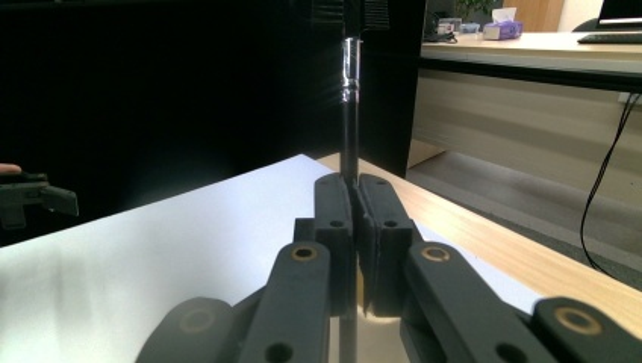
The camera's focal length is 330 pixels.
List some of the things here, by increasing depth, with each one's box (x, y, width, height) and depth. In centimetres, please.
- black keyboard: [578, 33, 64, 11]; 118.1 cm
- purple tissue box: [483, 21, 39, 20]; 144.4 cm

